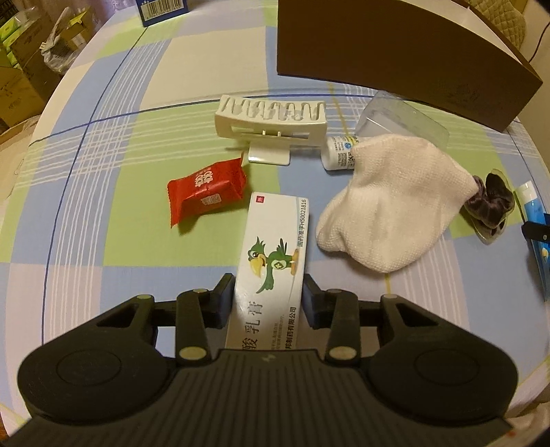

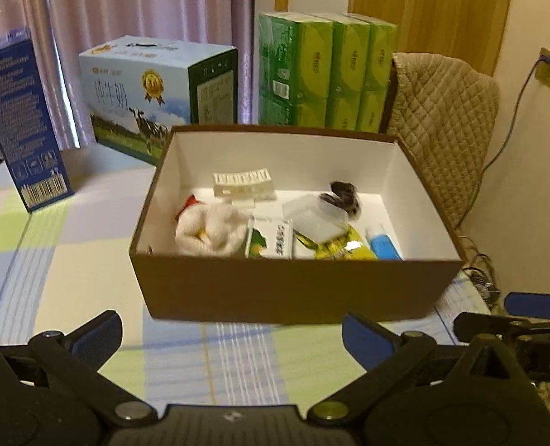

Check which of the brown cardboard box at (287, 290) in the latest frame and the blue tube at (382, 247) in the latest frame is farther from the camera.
the blue tube
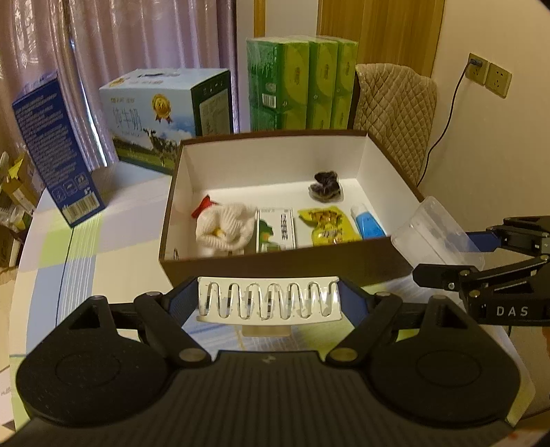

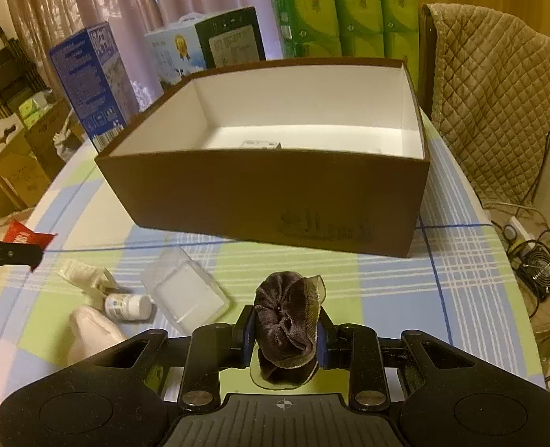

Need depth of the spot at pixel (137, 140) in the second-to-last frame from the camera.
around 47.2cm
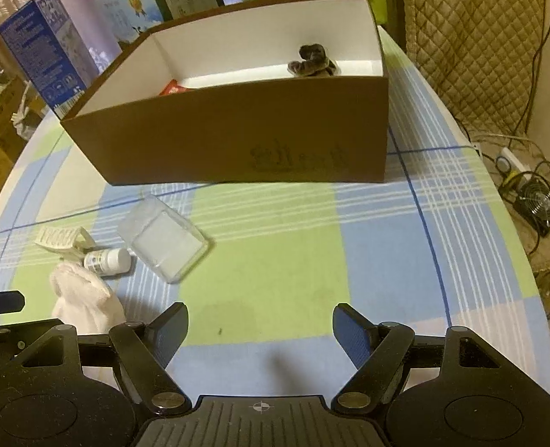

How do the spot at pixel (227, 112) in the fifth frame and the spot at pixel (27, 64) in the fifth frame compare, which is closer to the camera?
the spot at pixel (227, 112) in the fifth frame
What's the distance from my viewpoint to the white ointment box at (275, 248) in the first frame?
around 14.8cm
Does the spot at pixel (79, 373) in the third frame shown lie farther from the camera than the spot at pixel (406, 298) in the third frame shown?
nope
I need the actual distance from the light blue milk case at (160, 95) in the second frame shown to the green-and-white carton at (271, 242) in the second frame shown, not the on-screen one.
around 27.4cm
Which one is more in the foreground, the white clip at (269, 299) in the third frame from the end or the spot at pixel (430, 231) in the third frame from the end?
the white clip at (269, 299) in the third frame from the end
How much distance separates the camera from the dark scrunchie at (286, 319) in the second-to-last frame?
around 11.8cm
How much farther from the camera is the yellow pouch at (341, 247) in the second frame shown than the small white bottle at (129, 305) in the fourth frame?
18.5cm
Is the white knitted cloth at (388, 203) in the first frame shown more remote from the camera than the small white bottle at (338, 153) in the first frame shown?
nope
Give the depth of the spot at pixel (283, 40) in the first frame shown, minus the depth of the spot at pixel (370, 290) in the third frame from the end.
-13.7cm
